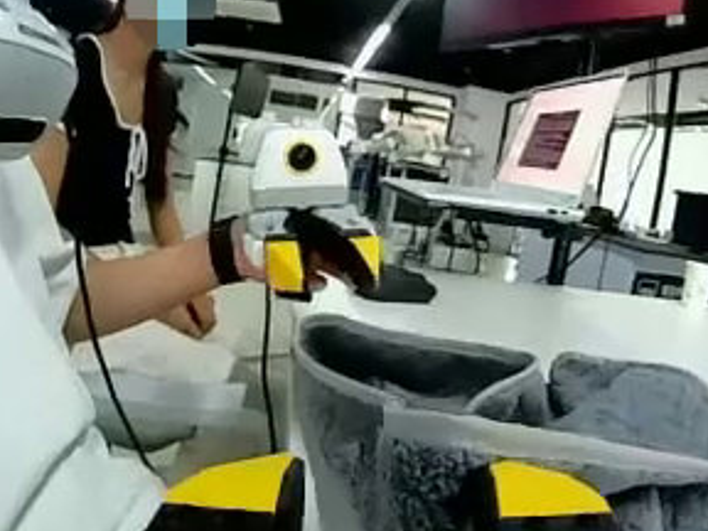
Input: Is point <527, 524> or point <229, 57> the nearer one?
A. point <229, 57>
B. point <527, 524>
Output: B
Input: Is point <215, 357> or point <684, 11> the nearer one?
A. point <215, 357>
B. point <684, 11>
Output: B
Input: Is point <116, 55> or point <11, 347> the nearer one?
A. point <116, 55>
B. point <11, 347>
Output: B
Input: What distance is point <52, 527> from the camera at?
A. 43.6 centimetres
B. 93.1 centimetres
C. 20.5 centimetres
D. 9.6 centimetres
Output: C
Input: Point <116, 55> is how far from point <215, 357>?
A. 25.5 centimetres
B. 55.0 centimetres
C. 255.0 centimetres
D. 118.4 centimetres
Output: B
